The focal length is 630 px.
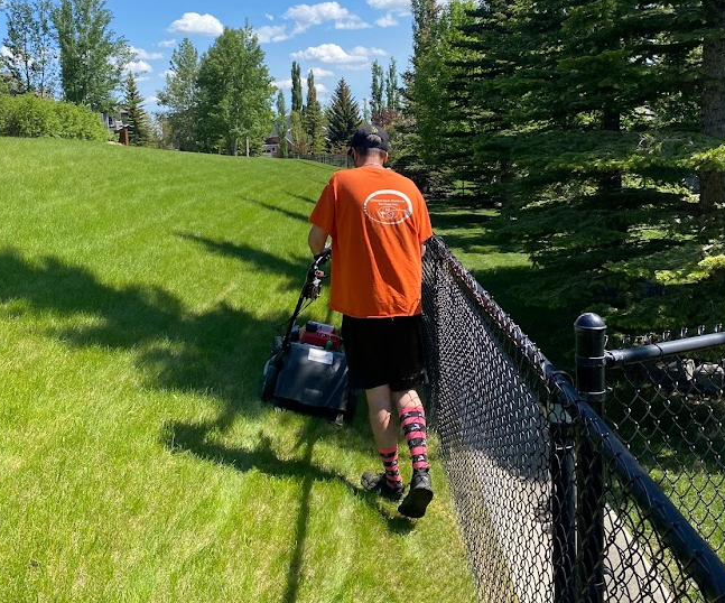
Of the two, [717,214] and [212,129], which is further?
[212,129]

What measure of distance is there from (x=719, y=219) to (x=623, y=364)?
4.64m

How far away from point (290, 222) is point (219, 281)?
5824 mm

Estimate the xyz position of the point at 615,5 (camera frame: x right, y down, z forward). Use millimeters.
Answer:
(2265, -2650, 5606)

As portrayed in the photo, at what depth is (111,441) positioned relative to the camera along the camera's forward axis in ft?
11.1

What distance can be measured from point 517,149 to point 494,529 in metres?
4.66

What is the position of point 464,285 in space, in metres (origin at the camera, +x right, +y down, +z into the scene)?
(0.57, -0.09, 3.50)

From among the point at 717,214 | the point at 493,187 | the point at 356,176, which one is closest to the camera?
the point at 356,176

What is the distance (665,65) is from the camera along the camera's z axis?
6.37 meters

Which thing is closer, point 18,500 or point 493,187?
point 18,500

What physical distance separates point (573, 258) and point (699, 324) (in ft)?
5.31

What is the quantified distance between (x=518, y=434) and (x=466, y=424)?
91 centimetres

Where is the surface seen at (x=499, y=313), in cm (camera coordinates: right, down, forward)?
(60, 5, 276)

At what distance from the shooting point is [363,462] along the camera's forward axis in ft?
13.1

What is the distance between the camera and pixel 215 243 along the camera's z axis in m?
9.21

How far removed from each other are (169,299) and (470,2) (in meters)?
21.1

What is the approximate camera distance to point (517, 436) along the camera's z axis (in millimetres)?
2791

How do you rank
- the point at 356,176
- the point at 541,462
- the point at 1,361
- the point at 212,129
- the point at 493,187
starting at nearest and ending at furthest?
the point at 541,462 < the point at 356,176 < the point at 1,361 < the point at 493,187 < the point at 212,129

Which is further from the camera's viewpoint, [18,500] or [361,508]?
[361,508]

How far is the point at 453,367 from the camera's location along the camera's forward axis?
13.0 ft

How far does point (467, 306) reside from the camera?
131 inches

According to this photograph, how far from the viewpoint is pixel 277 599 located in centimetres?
260

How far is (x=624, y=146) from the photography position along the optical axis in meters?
5.72
